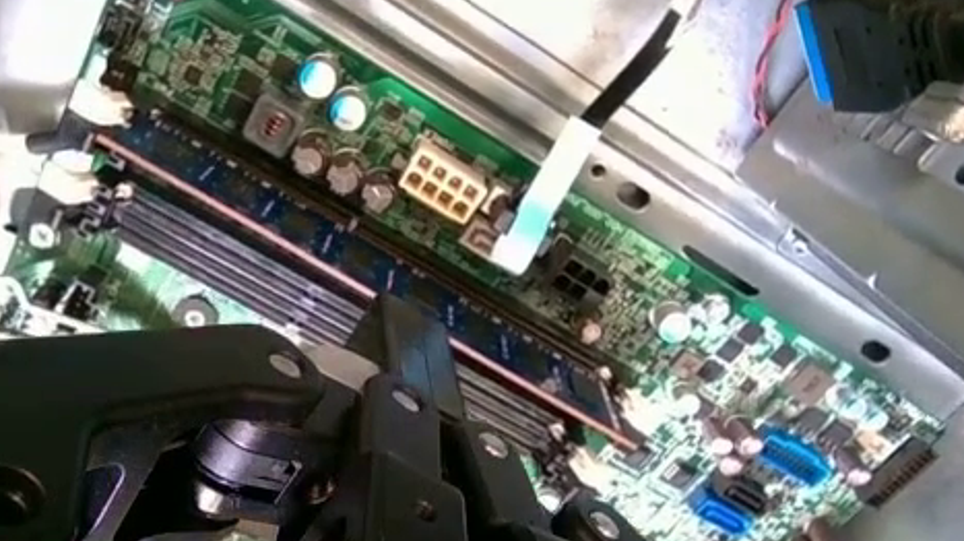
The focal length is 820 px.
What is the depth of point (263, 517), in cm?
11.0
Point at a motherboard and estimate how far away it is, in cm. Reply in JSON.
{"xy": [281, 184], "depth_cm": 18.8}
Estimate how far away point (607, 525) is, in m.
0.12
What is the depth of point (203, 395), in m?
0.10
